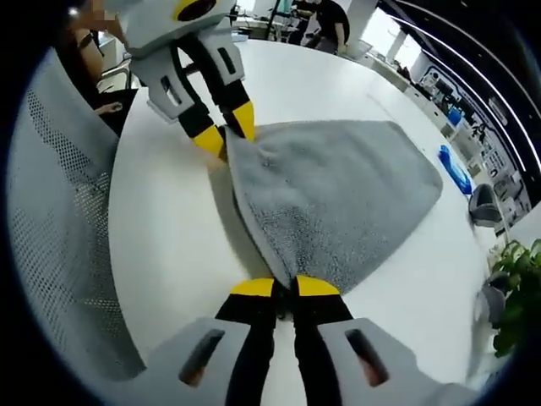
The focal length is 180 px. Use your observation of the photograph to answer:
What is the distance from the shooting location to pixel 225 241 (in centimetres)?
12.7

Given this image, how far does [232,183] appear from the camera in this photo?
0.153m

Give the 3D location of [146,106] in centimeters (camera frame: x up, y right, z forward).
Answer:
(13.3, -19.6, 18.2)

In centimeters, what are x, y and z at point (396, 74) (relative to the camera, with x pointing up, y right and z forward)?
(200.9, 192.1, 194.4)

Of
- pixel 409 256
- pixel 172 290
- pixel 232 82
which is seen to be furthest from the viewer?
pixel 409 256

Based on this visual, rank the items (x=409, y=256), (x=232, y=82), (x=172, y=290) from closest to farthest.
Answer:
(x=172, y=290), (x=232, y=82), (x=409, y=256)

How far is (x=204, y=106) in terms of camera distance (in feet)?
0.395

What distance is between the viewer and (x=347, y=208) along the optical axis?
0.158m

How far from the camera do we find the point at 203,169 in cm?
15.3

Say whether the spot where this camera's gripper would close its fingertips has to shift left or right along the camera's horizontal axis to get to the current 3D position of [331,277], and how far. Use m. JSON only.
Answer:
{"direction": "right", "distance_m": 0.028}

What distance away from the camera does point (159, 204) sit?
4.96 inches

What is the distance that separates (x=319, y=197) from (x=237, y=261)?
8.8 cm

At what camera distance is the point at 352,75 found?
19.57 inches

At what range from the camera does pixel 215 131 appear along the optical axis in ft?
0.438

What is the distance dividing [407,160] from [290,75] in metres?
0.287

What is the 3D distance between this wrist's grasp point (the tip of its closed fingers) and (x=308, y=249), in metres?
0.019

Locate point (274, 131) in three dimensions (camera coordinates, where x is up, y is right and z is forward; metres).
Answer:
(0.073, -0.006, 0.190)

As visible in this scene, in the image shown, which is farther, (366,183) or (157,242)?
(366,183)

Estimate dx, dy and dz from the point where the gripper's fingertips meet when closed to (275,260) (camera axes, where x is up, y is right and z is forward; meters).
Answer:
(0.011, -0.015, -0.009)

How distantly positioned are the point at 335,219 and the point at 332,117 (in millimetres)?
187

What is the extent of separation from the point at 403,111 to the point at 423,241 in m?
0.529

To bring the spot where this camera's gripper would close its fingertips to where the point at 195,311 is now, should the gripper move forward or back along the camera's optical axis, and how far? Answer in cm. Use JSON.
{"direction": "back", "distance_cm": 3.3}

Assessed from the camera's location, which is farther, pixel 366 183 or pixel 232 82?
pixel 366 183

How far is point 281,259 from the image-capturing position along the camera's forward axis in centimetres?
12.1

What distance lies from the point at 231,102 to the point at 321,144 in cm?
11.0

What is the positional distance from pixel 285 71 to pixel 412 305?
472 millimetres

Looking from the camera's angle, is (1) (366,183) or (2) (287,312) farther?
(1) (366,183)
